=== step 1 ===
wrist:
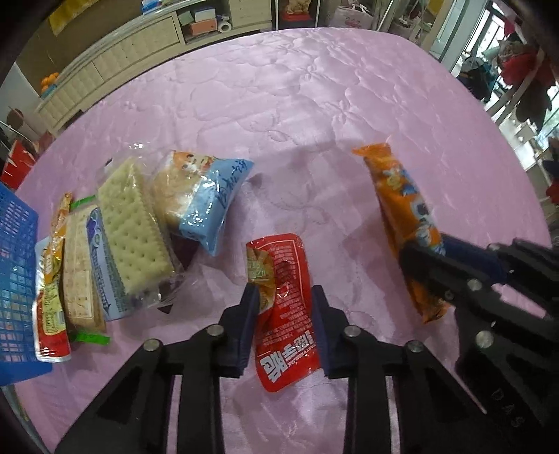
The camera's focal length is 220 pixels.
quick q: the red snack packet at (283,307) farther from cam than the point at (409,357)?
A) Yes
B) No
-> A
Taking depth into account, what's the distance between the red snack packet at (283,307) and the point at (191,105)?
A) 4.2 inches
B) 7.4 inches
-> B
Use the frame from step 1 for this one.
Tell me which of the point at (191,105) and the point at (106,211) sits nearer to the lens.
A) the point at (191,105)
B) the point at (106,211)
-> B
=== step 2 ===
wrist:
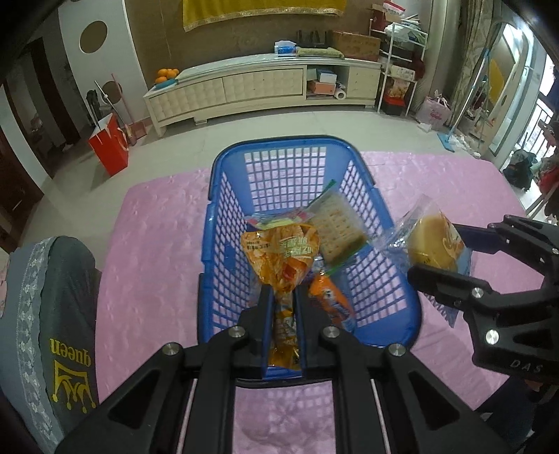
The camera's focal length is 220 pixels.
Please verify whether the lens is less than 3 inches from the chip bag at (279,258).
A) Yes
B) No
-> B
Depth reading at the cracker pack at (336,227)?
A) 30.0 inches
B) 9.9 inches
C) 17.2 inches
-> B
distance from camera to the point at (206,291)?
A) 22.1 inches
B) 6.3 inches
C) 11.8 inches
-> B
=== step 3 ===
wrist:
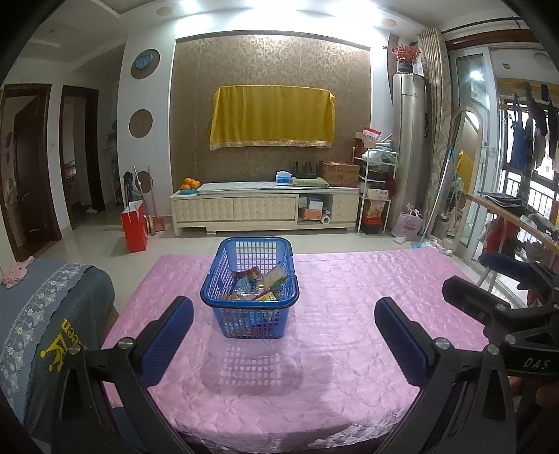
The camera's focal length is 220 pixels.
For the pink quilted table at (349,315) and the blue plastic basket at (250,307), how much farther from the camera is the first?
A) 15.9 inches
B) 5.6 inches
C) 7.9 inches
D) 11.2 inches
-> B
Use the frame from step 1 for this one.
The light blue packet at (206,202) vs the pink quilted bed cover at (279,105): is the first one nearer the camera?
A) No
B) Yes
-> B
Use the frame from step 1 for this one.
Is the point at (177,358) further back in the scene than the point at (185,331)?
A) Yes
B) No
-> B
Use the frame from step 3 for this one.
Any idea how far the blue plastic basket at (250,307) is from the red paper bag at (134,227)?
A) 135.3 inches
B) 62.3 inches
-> B
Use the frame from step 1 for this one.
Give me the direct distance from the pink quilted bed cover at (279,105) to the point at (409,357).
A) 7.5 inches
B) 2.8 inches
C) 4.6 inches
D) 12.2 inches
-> A
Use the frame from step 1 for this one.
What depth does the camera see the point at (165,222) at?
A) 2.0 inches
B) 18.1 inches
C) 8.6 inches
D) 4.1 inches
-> D
